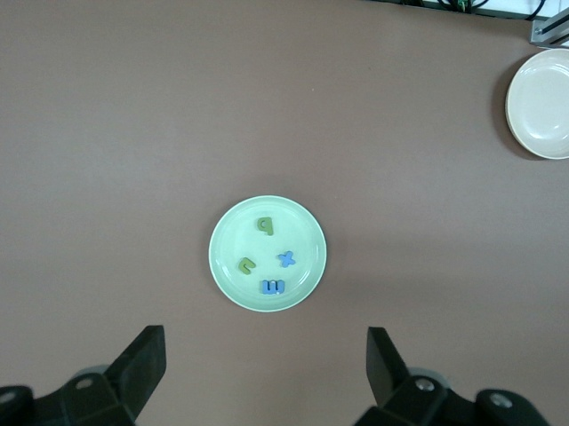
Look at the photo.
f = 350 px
Query: Along the approach direction, how far is the green plate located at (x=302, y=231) past the fingertips, in centimeters? Digits only.
Result: 44.7
Query: what sideways move puts the gripper in line with the green plate, in centimeters?
Result: right 3.7
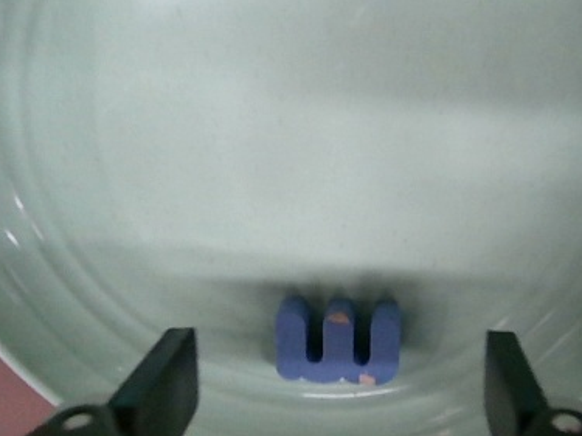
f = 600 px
Query: what sideways move puts the gripper in line with the green plate located at (x=312, y=78), in centimeters?
Result: left 0.7
